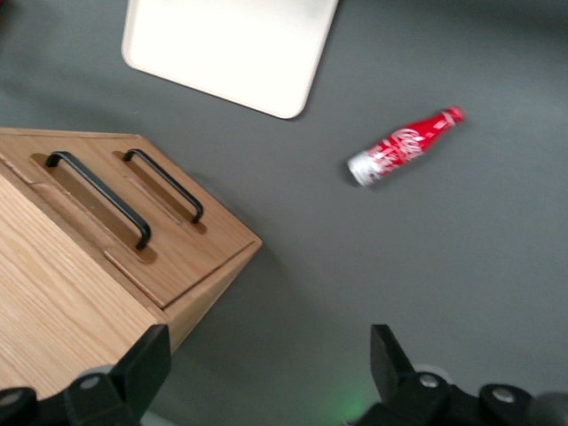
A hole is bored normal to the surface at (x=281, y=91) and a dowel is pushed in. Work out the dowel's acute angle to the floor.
90 deg.
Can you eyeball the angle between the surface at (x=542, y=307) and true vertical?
90 deg.
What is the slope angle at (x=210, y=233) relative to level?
88 deg.
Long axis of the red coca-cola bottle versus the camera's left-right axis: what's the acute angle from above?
33 deg.
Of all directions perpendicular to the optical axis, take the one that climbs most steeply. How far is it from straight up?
70 deg.
